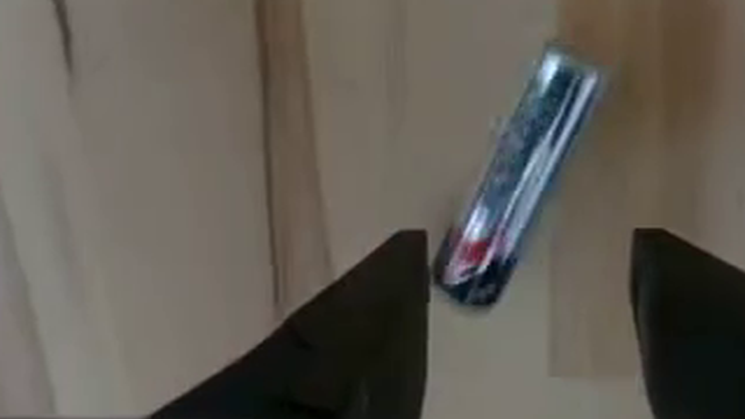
Q: How wide is the silver battery at (x=515, y=175) where the fingers would close on it? I need it in mm.
A: 12mm
Q: What's the span of the silver battery at (x=515, y=175) along its longest direction?
a: 127mm
b: 202mm
c: 80mm
d: 51mm
A: d
